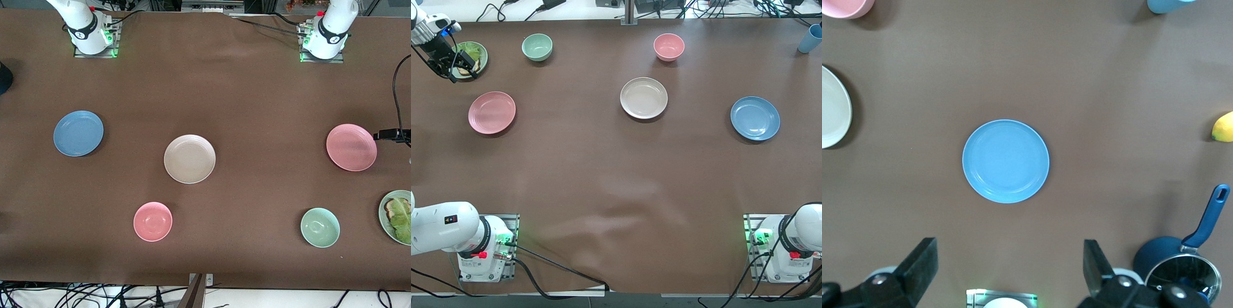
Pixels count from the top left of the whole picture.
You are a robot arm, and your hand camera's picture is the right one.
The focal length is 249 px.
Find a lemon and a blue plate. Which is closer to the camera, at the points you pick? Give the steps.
Lemon: at (1223, 126), depth ≈ 52.5 cm
Blue plate: at (1006, 161), depth ≈ 58.5 cm
Compare the depths: 52.5 < 58.5
Closer: lemon
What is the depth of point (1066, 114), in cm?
56.1
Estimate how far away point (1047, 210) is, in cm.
61.5
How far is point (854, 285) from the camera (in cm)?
68.4
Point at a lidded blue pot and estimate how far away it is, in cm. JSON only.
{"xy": [1181, 270], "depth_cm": 57.7}
